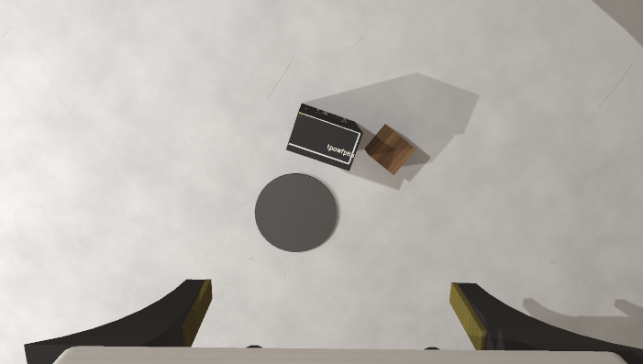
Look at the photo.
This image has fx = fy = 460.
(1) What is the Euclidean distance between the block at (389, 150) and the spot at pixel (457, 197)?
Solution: Roughly 0.112 m.
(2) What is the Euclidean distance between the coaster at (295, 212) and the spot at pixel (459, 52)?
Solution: Roughly 0.249 m.
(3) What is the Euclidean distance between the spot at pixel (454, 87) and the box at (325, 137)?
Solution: Roughly 0.174 m.
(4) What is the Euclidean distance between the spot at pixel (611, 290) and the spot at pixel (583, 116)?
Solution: Roughly 0.220 m.
